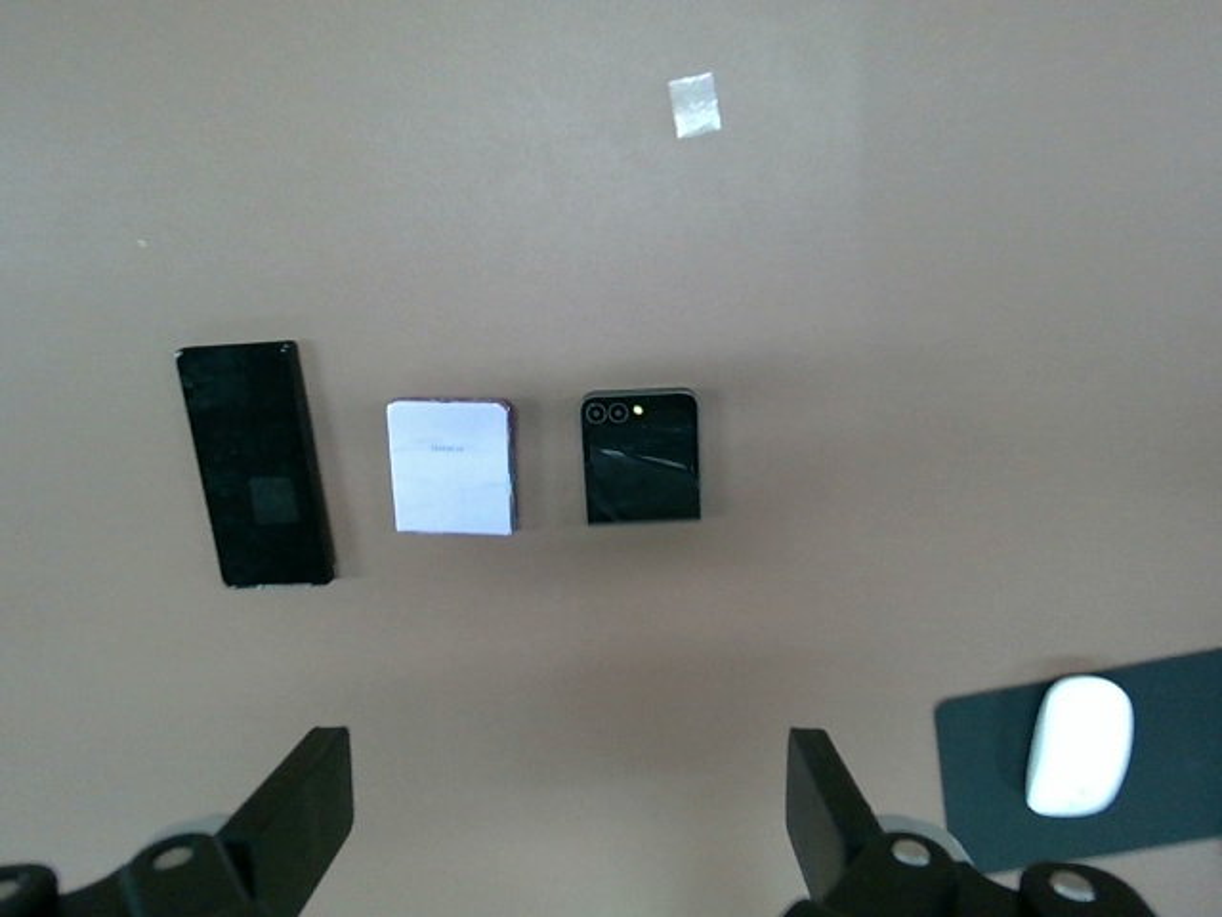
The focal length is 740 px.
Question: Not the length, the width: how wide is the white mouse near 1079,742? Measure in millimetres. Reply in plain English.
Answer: Measured across, the white mouse near 1079,742 comes to 66mm.

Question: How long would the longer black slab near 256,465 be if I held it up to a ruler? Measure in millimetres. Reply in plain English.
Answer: Taking its longest dimension, the longer black slab near 256,465 measures about 158mm.

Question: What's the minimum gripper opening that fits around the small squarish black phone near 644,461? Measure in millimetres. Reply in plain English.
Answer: The small squarish black phone near 644,461 has a width of 71mm.

